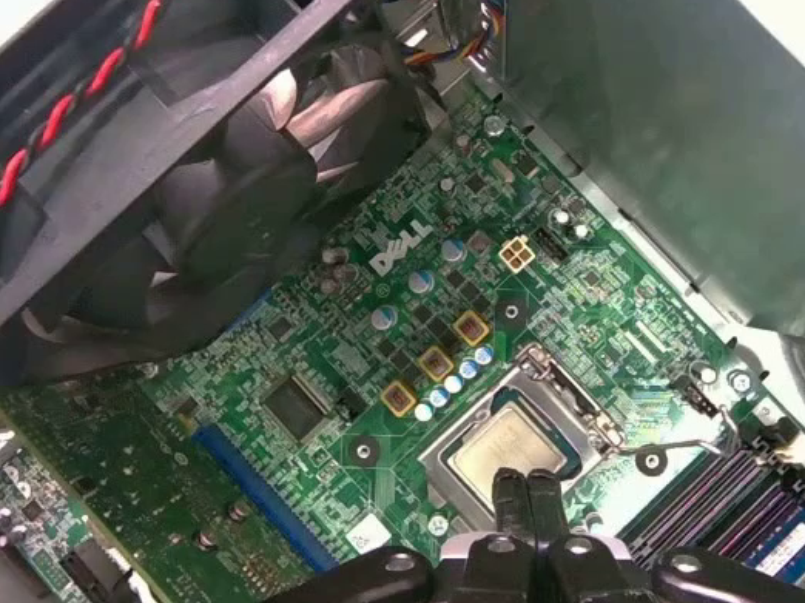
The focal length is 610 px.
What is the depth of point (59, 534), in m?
0.224
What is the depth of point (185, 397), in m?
0.228
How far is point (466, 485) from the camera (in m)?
0.220
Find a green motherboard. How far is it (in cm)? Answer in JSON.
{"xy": [475, 315], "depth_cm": 22.2}
